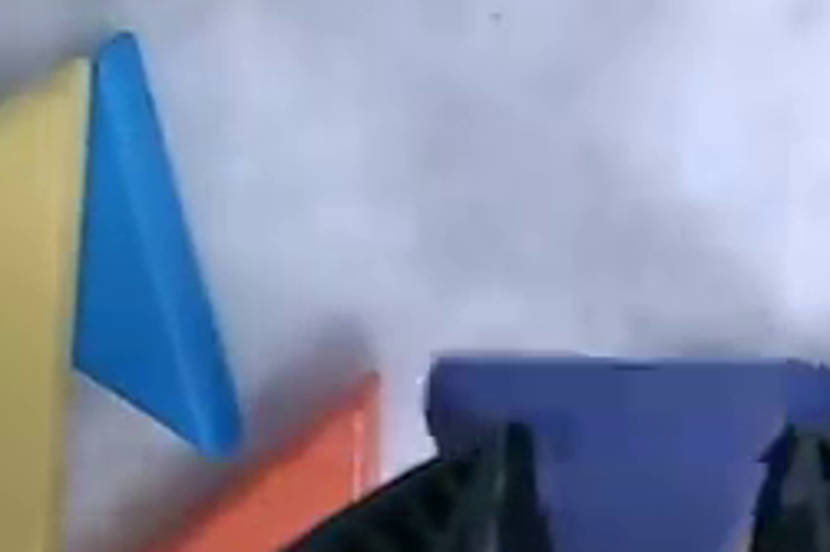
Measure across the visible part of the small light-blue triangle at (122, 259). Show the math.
True size ≈ 1.2 cm
Opposite edges: (76, 273), (193, 240)
Apparent size = sqrt((193 - 76)^2 + (273 - 240)^2) = 122 px
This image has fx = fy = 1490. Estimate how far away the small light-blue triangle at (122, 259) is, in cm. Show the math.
Distance = focal length * true size / apparent size = 1490 * 1.2 / 122 = 14.7 cm
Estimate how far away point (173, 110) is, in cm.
15.1
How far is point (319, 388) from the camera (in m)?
0.164
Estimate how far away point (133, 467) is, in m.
0.171
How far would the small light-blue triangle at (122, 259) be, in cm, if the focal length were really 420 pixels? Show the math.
Distance = focal length * true size / apparent size = 420 * 1.2 / 122 = 4.1 cm
